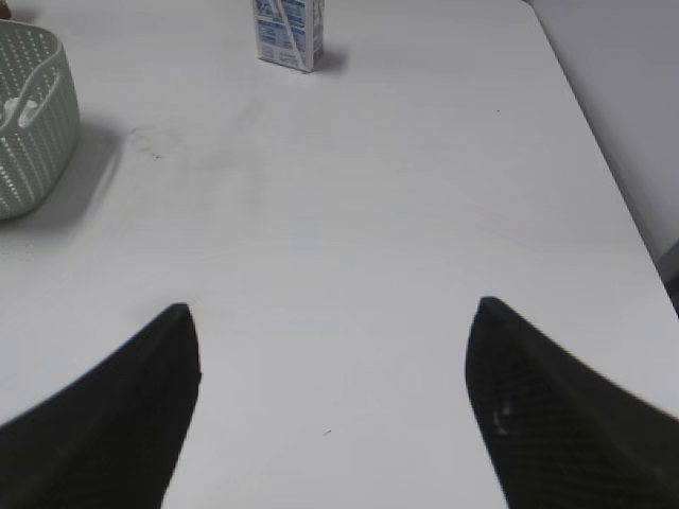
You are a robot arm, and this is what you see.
> Looking down the gripper's axis, how far ahead of the tips is the basket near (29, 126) in cm?
29.2
> What lateral offset do the fingertips have to make up to be aligned with the basket in cm?
left by 22.1
